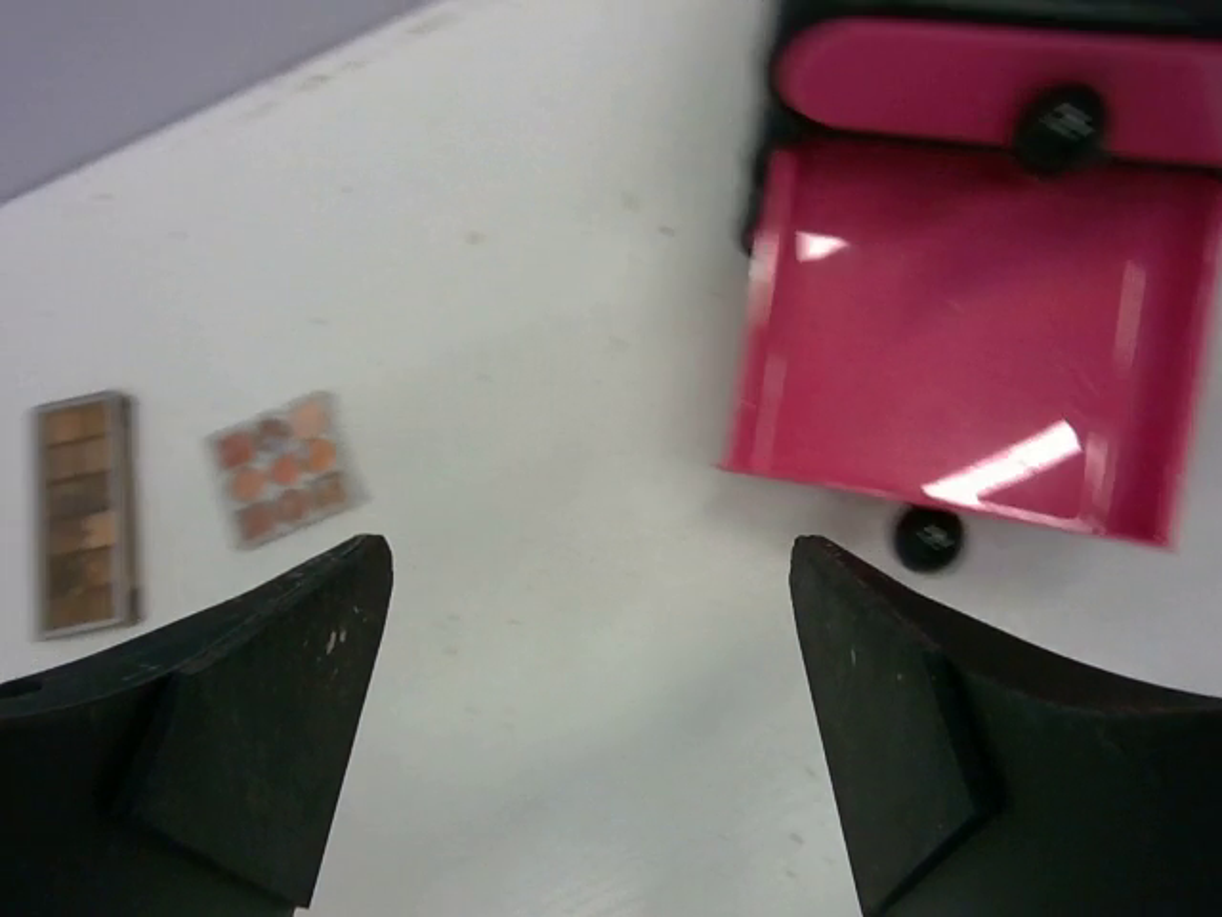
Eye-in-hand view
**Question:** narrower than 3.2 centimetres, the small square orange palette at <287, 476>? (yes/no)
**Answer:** No

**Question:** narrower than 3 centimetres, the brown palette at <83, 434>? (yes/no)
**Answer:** No

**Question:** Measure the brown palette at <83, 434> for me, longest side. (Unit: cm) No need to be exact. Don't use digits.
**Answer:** Thirteen centimetres

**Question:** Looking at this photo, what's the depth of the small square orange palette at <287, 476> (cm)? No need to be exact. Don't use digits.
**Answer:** Thirty-nine centimetres

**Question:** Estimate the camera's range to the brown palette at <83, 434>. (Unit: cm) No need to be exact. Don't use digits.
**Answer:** Forty centimetres

